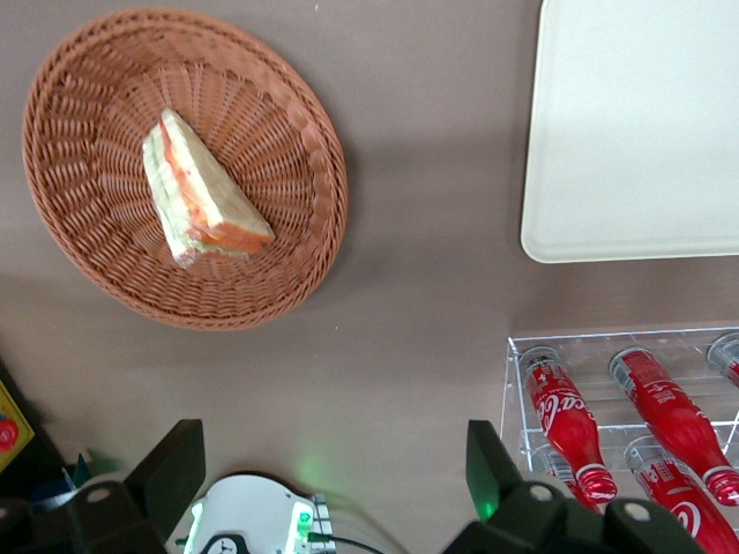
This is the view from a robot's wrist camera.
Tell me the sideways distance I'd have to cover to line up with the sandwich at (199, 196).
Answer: Left: 4.9 in.
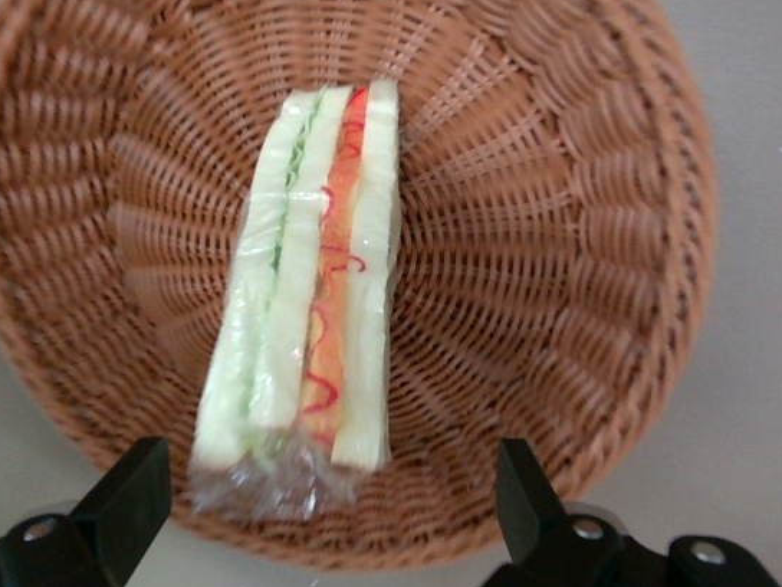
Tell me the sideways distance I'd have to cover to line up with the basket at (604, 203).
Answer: Right: 4.0 in.
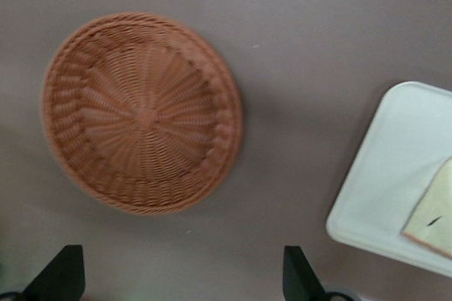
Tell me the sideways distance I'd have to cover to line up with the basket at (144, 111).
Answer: Left: 3.5 in.
